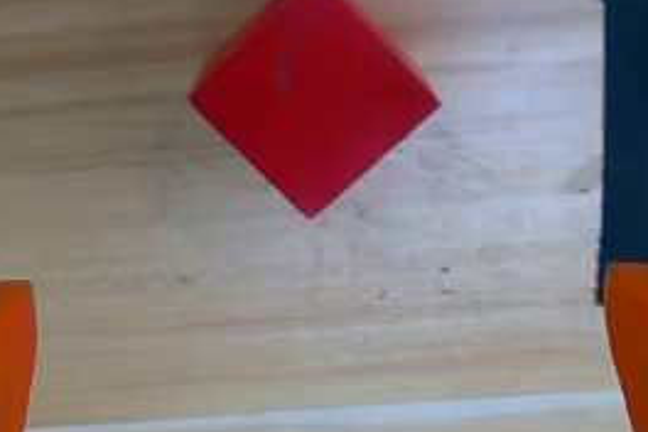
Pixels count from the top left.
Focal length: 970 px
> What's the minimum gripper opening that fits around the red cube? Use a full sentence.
To grasp the red cube, the gripper must open about 4.0cm.
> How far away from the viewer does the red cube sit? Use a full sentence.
The image puts the red cube at a depth of 21.0cm.
